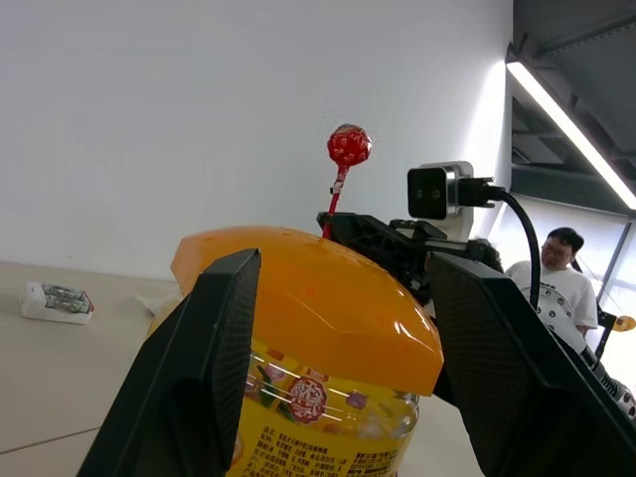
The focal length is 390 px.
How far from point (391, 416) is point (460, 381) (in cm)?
7.6

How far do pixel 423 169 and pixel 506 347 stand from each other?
0.809 feet

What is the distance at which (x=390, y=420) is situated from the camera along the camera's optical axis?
0.484ft

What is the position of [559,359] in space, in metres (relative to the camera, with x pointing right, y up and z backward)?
(0.038, -0.019, -0.061)

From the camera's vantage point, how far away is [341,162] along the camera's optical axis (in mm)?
231

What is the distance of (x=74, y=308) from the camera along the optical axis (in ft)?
1.645

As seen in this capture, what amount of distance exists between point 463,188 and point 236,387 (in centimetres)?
25.5

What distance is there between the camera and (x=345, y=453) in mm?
141

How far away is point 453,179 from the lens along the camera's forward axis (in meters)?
0.288

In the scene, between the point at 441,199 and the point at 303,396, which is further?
the point at 441,199

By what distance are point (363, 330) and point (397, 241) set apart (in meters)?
0.116

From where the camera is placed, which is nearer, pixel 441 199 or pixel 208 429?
pixel 208 429

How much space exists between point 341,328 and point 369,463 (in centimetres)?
5.5

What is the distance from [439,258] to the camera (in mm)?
97

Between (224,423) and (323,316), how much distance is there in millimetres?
69

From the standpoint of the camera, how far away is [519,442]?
2.51 inches

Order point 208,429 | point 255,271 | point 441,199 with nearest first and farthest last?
point 208,429, point 255,271, point 441,199

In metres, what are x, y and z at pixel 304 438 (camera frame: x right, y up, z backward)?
(-0.005, -0.071, -0.140)

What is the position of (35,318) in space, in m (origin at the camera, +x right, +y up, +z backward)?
(-0.340, -0.094, -0.466)

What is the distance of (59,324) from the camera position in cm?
47.6

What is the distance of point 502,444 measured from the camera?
66 mm

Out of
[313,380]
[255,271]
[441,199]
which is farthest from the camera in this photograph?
[441,199]
